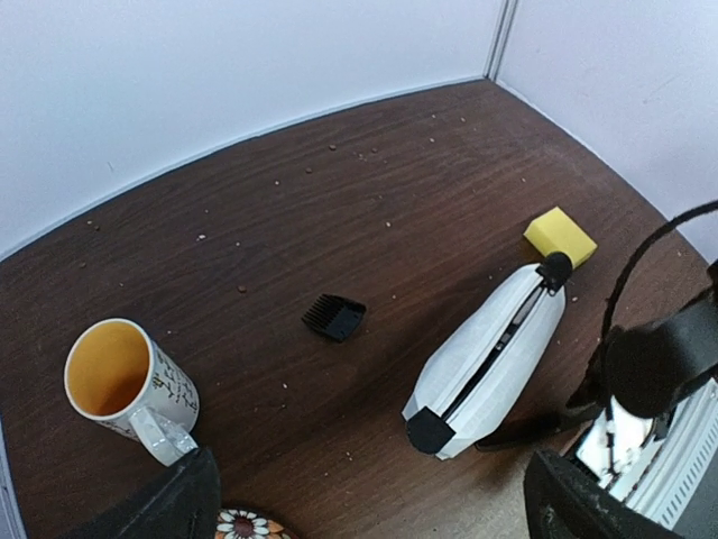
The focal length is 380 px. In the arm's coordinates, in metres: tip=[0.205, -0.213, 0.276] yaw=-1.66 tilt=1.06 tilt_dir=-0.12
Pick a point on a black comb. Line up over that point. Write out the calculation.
Black comb: at (332, 317)
Going straight down, the gripper lands at: (353, 507)
Offset right in the picture ≈ -0.029 m
Offset up in the picture ≈ 0.198 m
Picture right, in the arm's axes = (cos(yaw), sin(yaw)) = (cos(-1.66), sin(-1.66)) = (-0.089, -0.996)
Picture up, in the arm's axes = (-sin(yaw), cos(yaw)) = (0.996, -0.089)
Move = offset right * picture right + offset up * picture up = -0.029 * (-0.089, -0.996) + 0.198 * (0.996, -0.089) = (0.200, 0.011) m
New position = tip + move = (0.205, -0.213) + (0.200, 0.011) = (0.405, -0.202) m
Length of the move = sqrt(0.200^2 + 0.011^2) = 0.200 m
Lined up already (within 0.02 m)? 0.200 >= 0.02, so no
